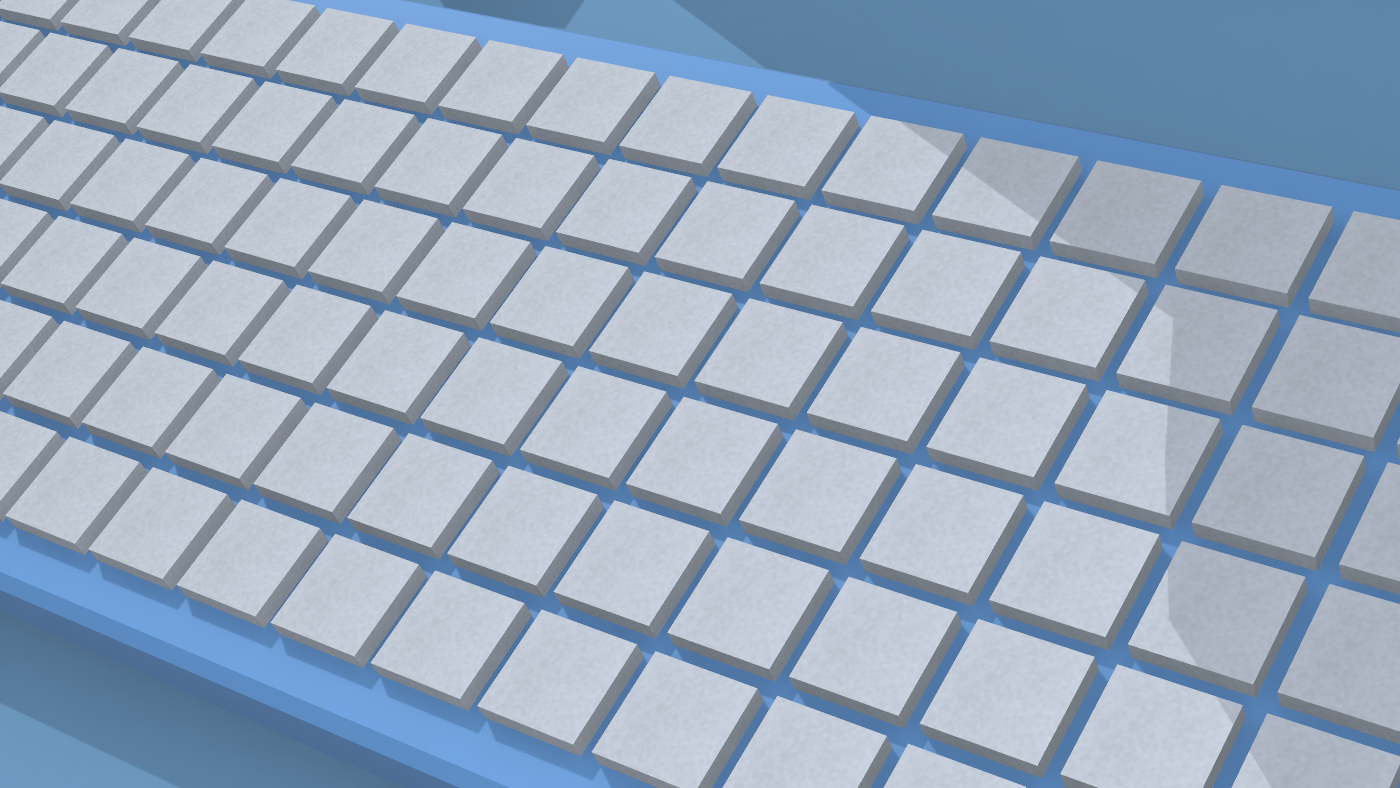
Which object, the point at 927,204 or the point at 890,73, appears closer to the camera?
the point at 927,204

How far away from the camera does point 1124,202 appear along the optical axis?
0.319 m

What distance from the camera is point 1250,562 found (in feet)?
0.904

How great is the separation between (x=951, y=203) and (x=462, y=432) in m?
0.078

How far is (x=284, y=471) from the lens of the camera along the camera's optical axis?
336mm

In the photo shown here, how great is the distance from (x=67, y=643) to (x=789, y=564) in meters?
0.126

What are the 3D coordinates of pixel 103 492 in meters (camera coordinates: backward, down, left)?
(-0.344, 0.015, 0.091)

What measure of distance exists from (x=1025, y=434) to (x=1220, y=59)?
0.304 ft

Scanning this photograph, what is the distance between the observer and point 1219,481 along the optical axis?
28.4 cm

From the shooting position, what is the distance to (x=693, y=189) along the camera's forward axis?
35.0cm

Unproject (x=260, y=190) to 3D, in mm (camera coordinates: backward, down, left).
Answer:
(-381, -34, 74)

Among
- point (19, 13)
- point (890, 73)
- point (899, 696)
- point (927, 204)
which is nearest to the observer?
point (899, 696)

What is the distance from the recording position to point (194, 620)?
32.6cm

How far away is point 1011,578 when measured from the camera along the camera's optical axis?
0.285 metres

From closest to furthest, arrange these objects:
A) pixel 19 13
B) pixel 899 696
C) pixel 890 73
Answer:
pixel 899 696 < pixel 890 73 < pixel 19 13

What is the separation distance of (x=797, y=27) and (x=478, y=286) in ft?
0.274

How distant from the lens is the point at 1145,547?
0.281 m

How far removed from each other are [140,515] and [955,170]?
0.433ft

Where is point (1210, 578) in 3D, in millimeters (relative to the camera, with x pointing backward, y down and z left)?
(-276, 22, -62)

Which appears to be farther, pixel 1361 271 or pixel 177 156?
pixel 177 156

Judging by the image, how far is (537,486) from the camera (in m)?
0.318

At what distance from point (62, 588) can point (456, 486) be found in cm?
6.4

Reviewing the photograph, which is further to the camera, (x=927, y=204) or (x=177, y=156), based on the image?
(x=177, y=156)
